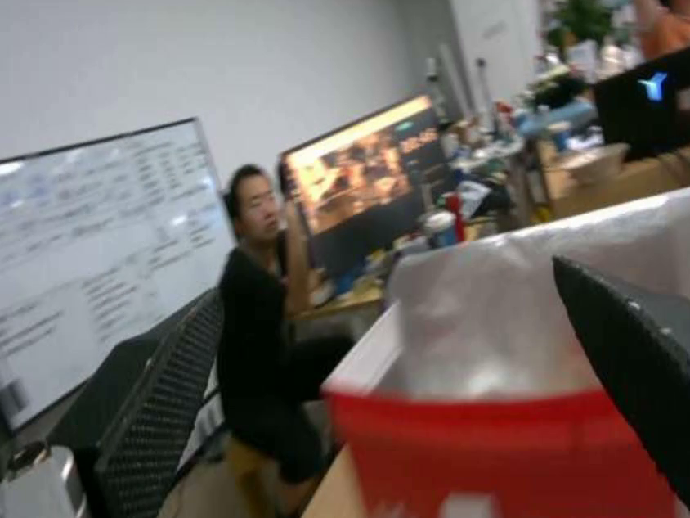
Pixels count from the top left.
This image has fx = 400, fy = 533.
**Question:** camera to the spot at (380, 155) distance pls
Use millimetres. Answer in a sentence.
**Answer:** From where the picture was taken, the spot at (380, 155) is about 1457 millimetres away.

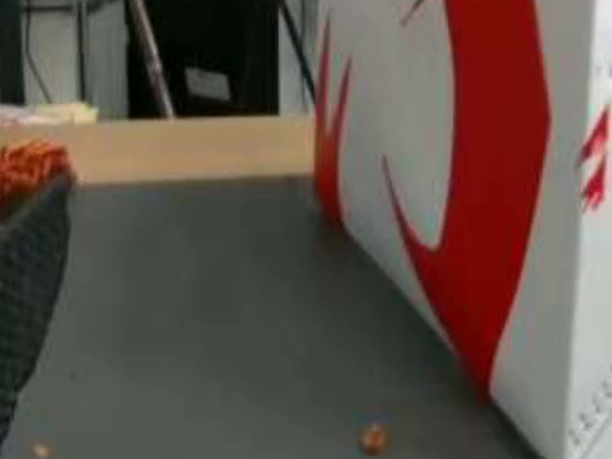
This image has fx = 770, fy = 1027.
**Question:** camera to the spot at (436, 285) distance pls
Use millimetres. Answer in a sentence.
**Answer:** From where the picture was taken, the spot at (436, 285) is about 290 millimetres away.

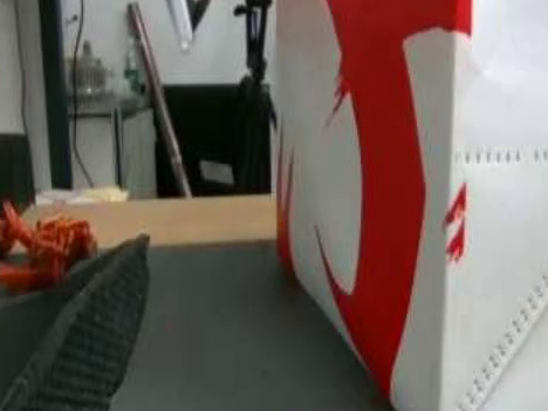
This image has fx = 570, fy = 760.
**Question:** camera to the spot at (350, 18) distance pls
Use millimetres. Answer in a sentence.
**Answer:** From where the picture was taken, the spot at (350, 18) is about 262 millimetres away.

